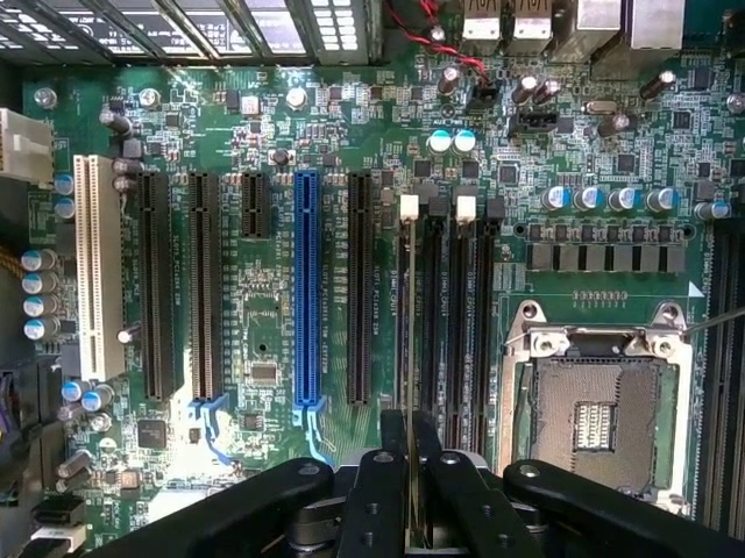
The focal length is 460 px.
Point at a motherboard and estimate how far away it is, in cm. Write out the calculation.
Location: (283, 255)
Endpoints: (29, 308), (711, 272)
Size in pixels = sqrt((711 - 29)^2 + (308 - 272)^2) = 683 px
Actual size ≈ 27.0 cm
Distance = focal length * actual size / size in pixels = 460 * 27.0 / 683 = 18.2 cm
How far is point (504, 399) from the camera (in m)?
0.185
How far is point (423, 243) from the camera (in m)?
0.178
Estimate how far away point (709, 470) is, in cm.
18.4
